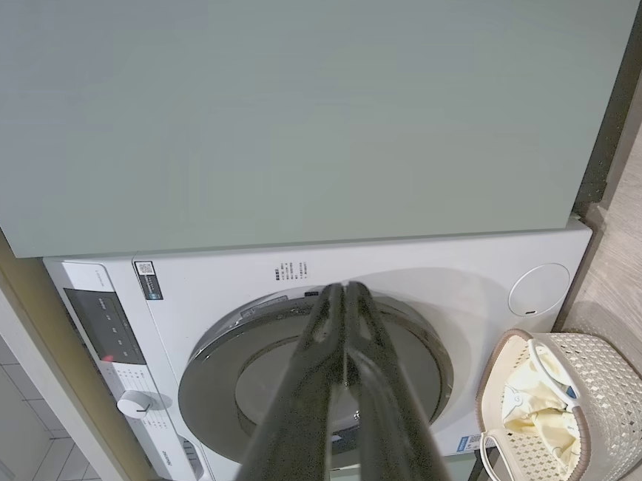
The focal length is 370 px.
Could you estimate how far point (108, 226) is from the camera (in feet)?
1.55

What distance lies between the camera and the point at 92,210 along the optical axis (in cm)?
46.0

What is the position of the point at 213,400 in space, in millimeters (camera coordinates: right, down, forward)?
(-190, 284, 641)

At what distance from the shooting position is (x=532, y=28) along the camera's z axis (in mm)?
393

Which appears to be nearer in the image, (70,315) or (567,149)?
(567,149)

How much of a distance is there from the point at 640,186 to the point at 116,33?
27.20 inches

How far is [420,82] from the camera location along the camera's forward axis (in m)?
0.41

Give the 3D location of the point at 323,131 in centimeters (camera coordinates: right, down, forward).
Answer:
(0.3, -12.9, 43.4)

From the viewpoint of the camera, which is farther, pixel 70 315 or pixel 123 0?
pixel 70 315

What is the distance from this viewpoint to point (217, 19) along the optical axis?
375 millimetres

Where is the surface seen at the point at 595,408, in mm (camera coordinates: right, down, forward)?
(354, 219, 427)

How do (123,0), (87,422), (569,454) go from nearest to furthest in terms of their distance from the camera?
(123,0) < (569,454) < (87,422)

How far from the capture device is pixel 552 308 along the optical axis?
23.94 inches

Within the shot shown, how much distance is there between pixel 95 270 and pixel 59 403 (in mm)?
262

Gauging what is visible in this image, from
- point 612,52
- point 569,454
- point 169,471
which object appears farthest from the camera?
point 169,471

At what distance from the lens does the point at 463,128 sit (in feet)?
1.45

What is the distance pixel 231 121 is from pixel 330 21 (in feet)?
0.50

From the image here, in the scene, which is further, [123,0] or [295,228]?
[295,228]

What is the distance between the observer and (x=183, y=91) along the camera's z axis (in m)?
0.40

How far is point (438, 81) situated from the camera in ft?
1.36

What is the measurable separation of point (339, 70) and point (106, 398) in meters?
0.69

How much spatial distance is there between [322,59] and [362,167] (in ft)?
0.43

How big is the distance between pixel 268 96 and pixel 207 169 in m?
0.12
